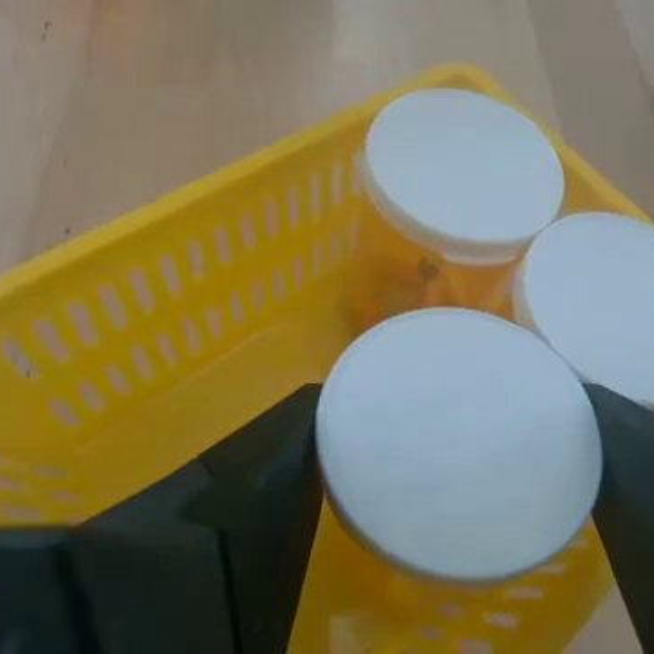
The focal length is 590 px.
> Q: distance between the white cap located at <464, 169> and the basket located at <51, 389>? I need it in metres. Roughly is fine.
0.10
> For my lab report, what is the width of the white cap located at <464, 169>? I need it in metres. Roughly is fine.
0.04
> At what distance from the camera does the white cap located at <464, 169> appear? I need it in metres. Roughly is fine.
0.13
